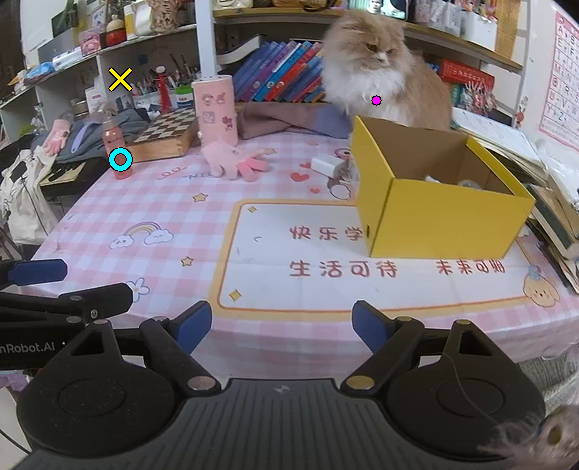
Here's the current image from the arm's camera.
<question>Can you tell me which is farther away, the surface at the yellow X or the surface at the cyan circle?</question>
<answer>The surface at the yellow X is further.</answer>
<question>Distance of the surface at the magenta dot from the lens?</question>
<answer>It's 44.9 cm away.</answer>
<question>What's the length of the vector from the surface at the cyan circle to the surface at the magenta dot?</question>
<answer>Close to 52.8 cm.</answer>
